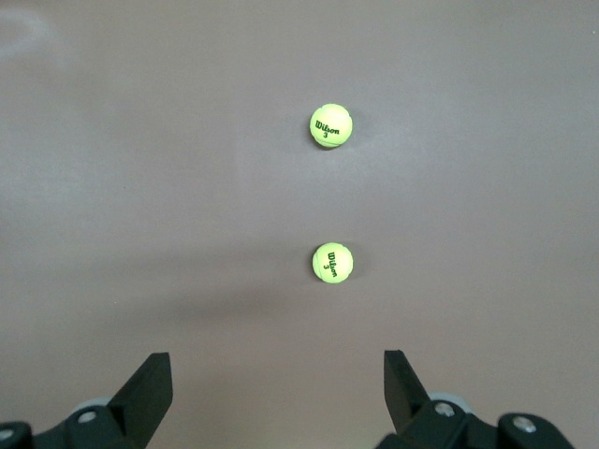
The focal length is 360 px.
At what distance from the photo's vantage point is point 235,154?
63.6cm

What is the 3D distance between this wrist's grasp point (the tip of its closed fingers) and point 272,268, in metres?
0.496

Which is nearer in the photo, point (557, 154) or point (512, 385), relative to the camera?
point (557, 154)

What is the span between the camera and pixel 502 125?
631 millimetres

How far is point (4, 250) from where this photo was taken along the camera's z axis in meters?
0.651

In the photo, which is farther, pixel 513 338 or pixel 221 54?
pixel 513 338

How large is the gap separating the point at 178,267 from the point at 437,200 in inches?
18.97

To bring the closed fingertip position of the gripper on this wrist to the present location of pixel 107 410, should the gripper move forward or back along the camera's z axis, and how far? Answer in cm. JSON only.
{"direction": "back", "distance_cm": 5.9}

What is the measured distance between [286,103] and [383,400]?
57.8 centimetres

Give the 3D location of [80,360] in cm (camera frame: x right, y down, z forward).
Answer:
(-41.6, 25.4, 67.5)

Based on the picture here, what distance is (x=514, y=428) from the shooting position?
0.094 metres

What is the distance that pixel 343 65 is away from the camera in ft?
2.034

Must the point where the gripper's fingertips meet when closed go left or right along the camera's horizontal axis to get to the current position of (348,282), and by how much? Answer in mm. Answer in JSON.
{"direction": "right", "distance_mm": 96}

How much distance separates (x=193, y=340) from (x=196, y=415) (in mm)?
150

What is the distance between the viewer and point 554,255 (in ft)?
2.152

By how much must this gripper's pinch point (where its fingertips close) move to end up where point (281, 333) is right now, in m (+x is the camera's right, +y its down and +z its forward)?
(-0.027, 0.140, 0.507)

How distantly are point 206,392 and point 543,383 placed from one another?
641 mm

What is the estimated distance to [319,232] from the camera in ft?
2.136

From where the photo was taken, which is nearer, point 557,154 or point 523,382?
point 557,154

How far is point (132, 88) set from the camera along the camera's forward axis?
0.622 meters

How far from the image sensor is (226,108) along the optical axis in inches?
24.69

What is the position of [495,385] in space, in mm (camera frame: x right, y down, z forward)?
(369, 305, 683)

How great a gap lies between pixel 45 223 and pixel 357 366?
0.627 metres

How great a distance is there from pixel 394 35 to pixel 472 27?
5.27 inches

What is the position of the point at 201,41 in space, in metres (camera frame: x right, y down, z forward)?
(-0.171, -0.315, 0.614)
